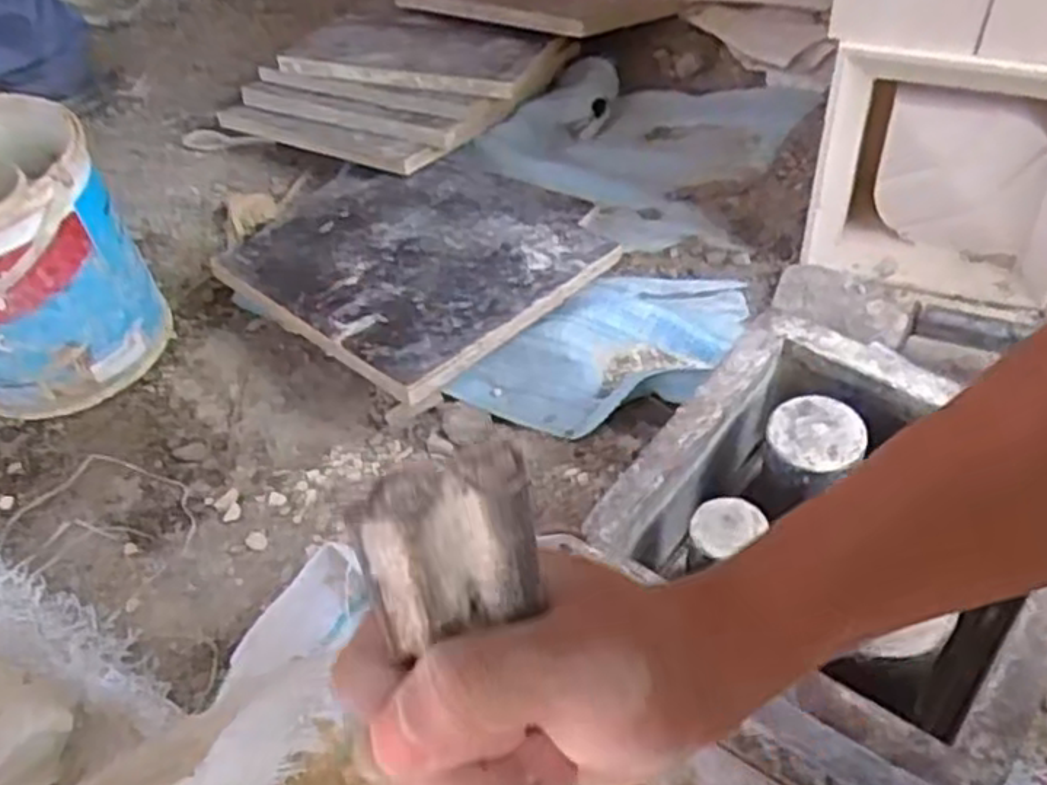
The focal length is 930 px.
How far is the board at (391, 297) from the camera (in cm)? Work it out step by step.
Opposite edges: (212, 268), (621, 253)
Physical size ≈ 36.1 cm
Size in the image = sqrt((621 - 212)^2 + (268 - 253)^2) = 409 px
Depth = focal length * physical size / size in the image = 930 * 36.1 / 409 = 82.1 cm
